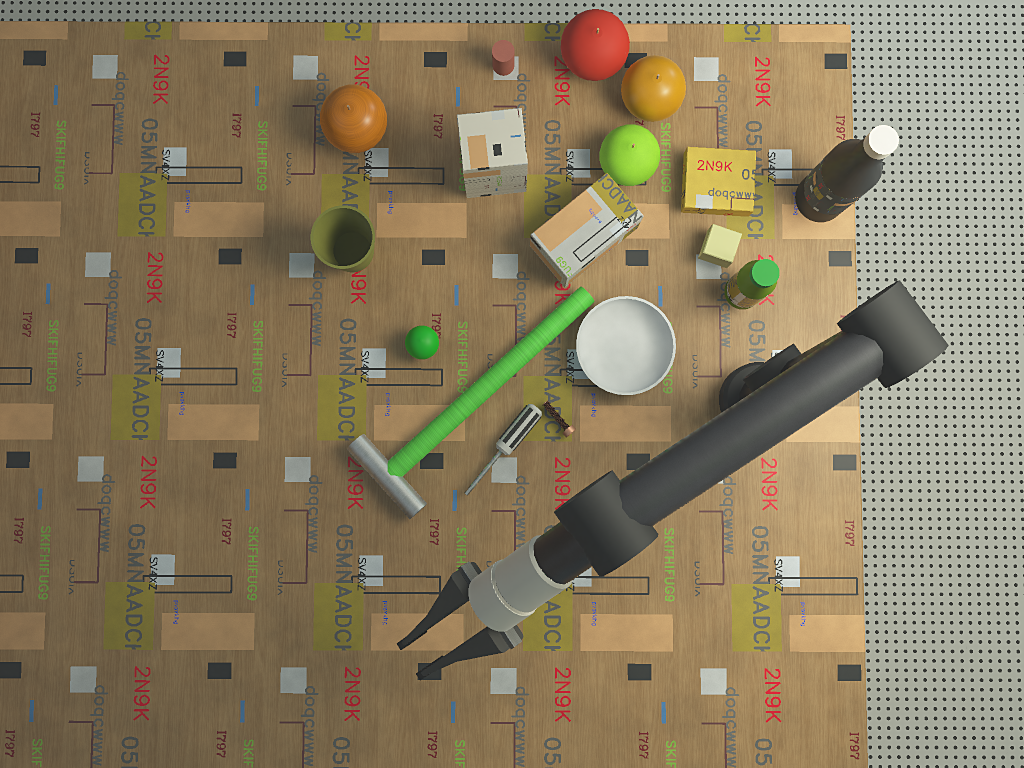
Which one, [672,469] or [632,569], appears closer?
[672,469]

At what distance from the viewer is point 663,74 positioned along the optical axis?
4.238ft

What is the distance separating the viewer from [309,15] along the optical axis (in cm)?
203.5

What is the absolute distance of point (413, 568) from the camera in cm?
131.1

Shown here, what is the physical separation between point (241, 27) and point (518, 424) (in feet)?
1.938

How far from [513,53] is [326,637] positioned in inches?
28.19

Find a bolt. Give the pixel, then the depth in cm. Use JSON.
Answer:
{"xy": [559, 419], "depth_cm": 131.6}

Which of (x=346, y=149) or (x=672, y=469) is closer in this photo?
(x=672, y=469)

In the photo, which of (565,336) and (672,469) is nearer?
(672,469)

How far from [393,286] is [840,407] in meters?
0.549

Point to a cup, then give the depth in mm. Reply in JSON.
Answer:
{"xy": [344, 238], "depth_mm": 1341}

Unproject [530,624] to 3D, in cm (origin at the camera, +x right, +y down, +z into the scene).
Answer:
(2.2, 28.0, 130.6)

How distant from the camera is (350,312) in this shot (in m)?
1.337

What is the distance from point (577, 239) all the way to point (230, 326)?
16.70 inches

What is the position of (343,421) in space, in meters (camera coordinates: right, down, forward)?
(-0.199, 0.044, 1.326)

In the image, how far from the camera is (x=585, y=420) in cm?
132.6

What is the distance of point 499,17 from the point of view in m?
2.036

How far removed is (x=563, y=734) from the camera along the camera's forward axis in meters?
1.295

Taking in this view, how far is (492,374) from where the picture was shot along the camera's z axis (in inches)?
51.42
